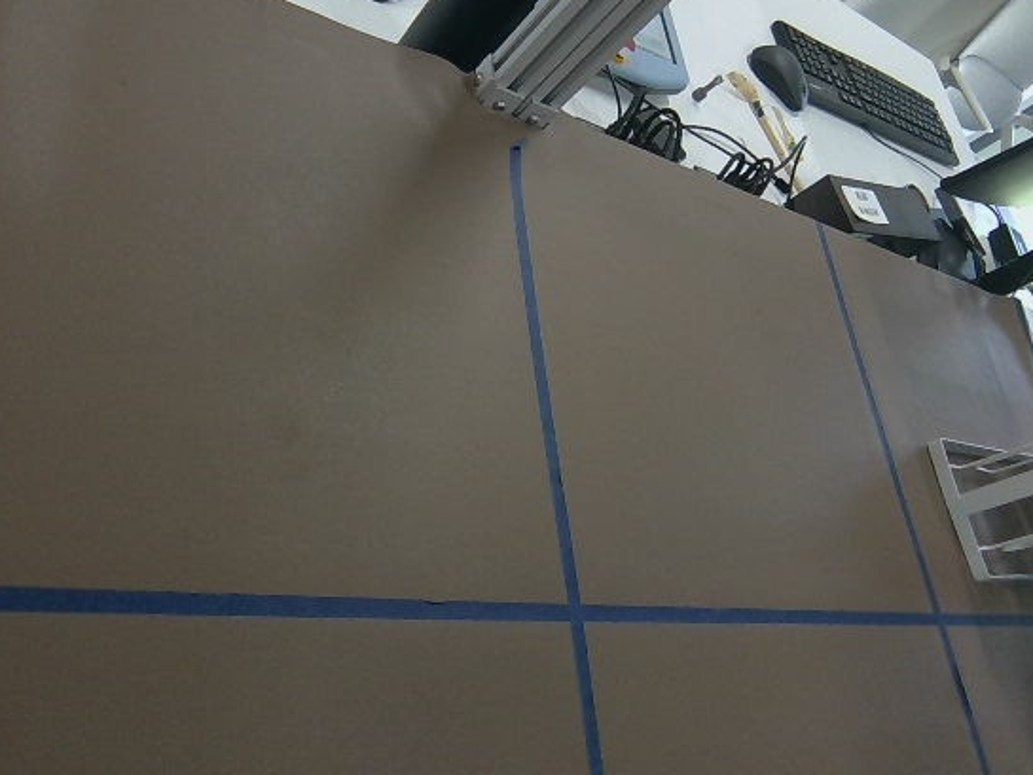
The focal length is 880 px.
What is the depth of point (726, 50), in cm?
120.9
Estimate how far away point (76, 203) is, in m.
0.45
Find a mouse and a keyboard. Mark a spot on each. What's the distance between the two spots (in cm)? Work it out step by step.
Mouse: at (779, 69), depth ≈ 121.7 cm
Keyboard: at (855, 91), depth ≈ 136.9 cm
Gap in the image plane ≈ 16.7 cm
Depth gap = 136.9 - 121.7 = 15.2 cm
Total distance = √(gap in the image plane² + depth gap²) = √(16.7² + 15.2²) = 22.6 cm
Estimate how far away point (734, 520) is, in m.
0.63
